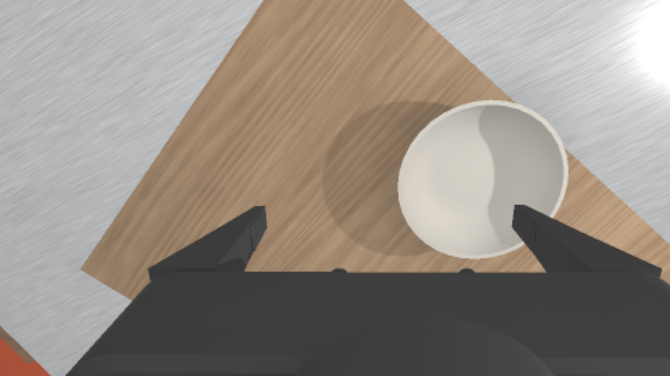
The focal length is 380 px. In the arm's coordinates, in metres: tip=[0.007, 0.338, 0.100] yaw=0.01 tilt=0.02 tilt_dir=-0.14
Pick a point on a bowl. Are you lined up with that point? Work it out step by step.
Bowl: at (480, 177)
Going straight down, the gripper lands at: (375, 142)
Gap right in the picture: about 0.078 m
Gap up in the picture: about -0.027 m
Picture right, in the arm's axes = (cos(yaw), sin(yaw)) = (cos(0.01), sin(0.01)) = (1.000, 0.010)
Picture up, in the arm's axes = (-sin(yaw), cos(yaw)) = (-0.010, 1.000)
Move = gap right * picture right + gap up * picture up = 0.078 * (1.000, 0.010) + (-0.027) * (-0.010, 1.000) = (0.078, -0.026) m
Target = tip + move = (0.007, 0.338) + (0.078, -0.026) = (0.085, 0.312) m
Distance to move = sqrt(0.078^2 + (-0.026)^2) = 0.082 m
Lined up (within 0.02 m)? 0.082 >= 0.02, so no
